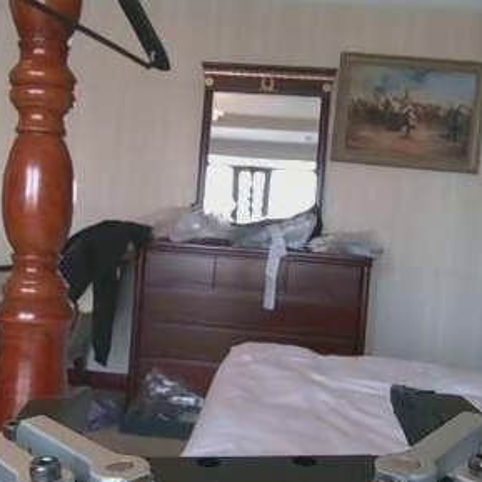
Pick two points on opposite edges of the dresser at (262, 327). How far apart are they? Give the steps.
Actual span ~ 114.7 cm
Edge pixels: (134, 319), (364, 335)
Span in the image = sqrt((364 - 134)**2 + (335 - 319)**2) = 231 px
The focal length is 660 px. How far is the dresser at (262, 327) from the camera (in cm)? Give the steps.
Depth = focal length * actual span / span in the image = 660 * 114.7 / 231 = 327.7 cm
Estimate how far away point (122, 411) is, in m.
3.23
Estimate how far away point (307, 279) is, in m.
3.24
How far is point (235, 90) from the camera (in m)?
3.71
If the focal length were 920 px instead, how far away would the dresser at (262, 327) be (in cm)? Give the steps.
Depth = focal length * actual span / span in the image = 920 * 114.7 / 231 = 456.8 cm
